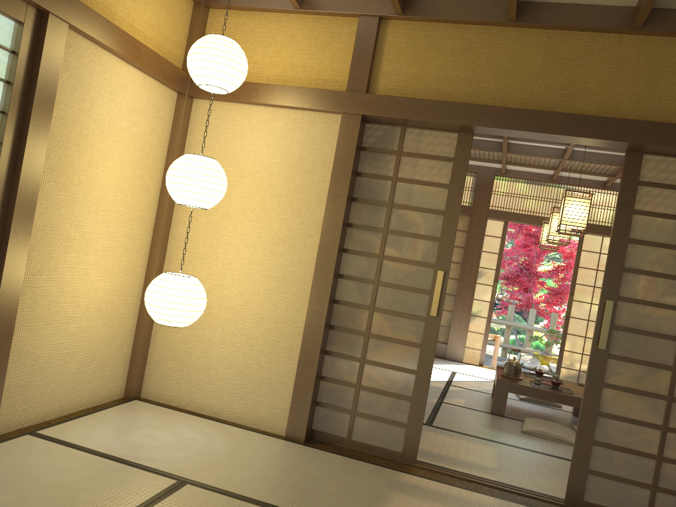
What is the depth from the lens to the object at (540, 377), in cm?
639.2
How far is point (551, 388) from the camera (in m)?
5.722
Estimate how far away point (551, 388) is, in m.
5.833
